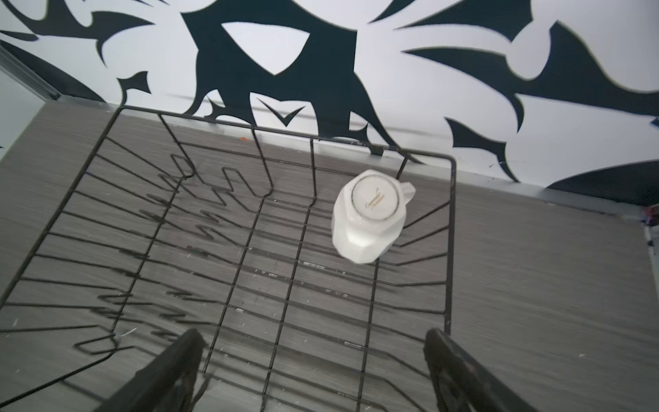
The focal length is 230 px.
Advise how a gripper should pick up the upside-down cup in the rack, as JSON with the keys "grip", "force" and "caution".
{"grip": "close the jaws on opposite sides of the body, clear of the handle", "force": "gentle but firm", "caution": "lift straight up and avoid knocking it against the wires"}

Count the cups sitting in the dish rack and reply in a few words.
Just one cup.

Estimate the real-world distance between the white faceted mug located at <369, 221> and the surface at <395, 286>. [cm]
15.3 cm

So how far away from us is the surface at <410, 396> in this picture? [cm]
27.9 cm

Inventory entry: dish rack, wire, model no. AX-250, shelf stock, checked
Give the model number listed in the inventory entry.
Model no. AX-250

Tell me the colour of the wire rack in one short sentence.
The wire rack is black.

